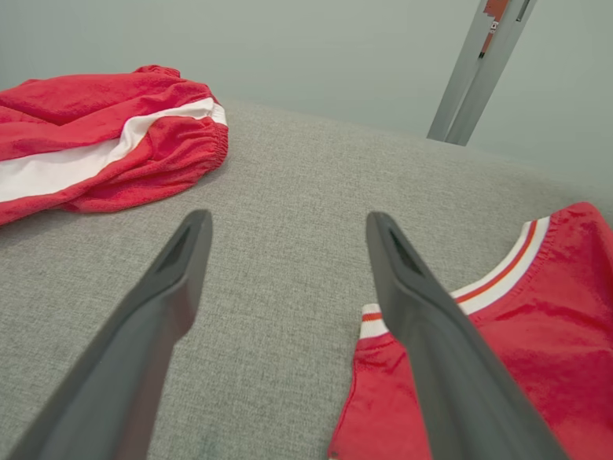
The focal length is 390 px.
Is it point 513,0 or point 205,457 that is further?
point 513,0

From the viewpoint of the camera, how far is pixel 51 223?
22.7 centimetres

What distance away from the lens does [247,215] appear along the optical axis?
0.857ft

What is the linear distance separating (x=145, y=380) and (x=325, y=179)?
257 millimetres

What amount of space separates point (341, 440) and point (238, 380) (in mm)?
51

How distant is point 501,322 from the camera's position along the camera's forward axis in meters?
0.22

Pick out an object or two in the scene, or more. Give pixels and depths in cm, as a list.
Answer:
- back wall (242,12): 62.5 cm

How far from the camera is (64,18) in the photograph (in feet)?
2.15

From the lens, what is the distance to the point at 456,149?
41.9cm

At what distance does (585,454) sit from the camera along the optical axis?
0.18 m

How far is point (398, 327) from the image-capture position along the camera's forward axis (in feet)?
0.27

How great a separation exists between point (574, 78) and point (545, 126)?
8.8 centimetres

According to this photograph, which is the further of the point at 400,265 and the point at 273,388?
the point at 273,388

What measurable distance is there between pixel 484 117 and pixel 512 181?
38.2cm

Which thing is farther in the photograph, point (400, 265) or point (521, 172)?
point (521, 172)

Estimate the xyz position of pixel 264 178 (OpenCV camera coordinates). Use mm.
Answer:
(-33, -41, 298)

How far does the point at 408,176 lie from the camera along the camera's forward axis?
34.0cm

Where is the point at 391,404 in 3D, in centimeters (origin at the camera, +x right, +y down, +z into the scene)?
(3.8, 7.9, 18.1)
